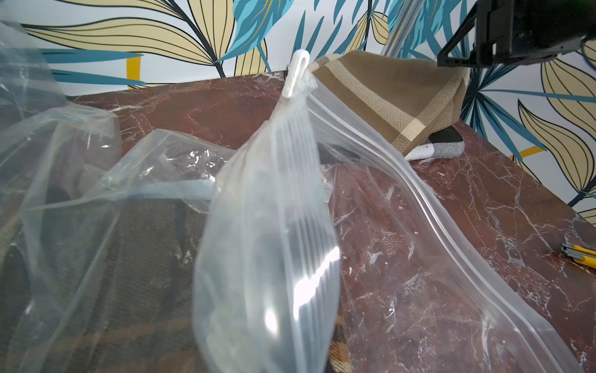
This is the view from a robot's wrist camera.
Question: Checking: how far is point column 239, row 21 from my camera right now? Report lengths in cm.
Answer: Approximately 38.6cm.

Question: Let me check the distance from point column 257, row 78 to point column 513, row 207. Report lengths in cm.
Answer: Around 54.4cm, point to point.

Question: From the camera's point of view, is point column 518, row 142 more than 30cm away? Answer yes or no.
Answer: yes

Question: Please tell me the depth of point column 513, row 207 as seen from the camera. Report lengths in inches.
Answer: 15.2in or so.

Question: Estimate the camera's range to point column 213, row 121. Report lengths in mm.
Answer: Estimated at 339mm.

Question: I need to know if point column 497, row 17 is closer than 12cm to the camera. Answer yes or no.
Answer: no

